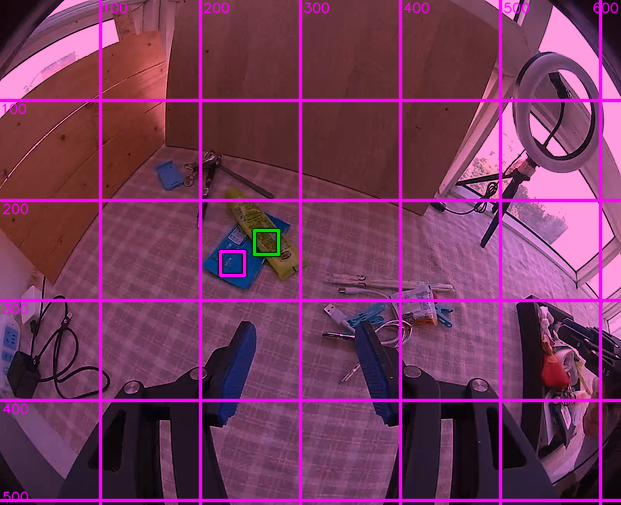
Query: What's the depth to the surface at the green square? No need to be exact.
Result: 301 mm
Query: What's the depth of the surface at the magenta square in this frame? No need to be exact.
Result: 285 mm
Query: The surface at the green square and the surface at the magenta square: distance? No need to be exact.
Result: 51 mm
